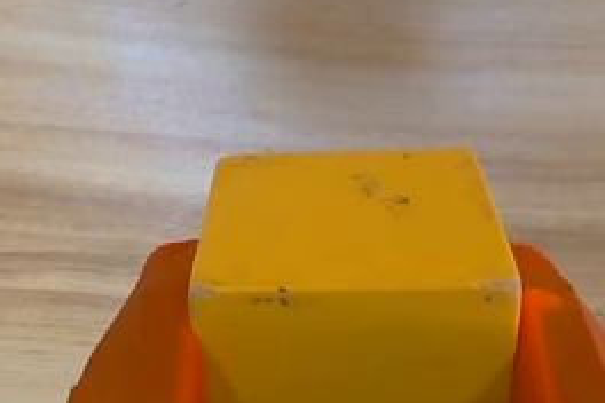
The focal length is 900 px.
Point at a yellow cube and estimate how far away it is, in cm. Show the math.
Location: (354, 285)
Edges: (196, 328), (517, 319)
Apparent size = √((517 - 196)² + (328 - 319)²) = 321 px
Physical size ≈ 4.0 cm
Distance = focal length × physical size / apparent size = 900 × 4.0 / 321 = 11.2 cm
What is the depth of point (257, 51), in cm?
21.2
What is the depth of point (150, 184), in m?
0.225
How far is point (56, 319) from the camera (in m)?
0.241
